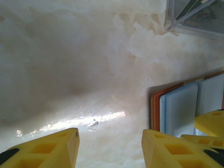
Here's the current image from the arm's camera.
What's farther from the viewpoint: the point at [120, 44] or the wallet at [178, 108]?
the wallet at [178, 108]
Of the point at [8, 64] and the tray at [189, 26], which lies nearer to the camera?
the point at [8, 64]
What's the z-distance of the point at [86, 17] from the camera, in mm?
109 millimetres
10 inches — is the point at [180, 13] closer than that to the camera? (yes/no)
yes
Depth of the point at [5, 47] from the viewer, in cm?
9.0 centimetres
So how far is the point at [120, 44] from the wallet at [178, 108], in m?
0.106 metres
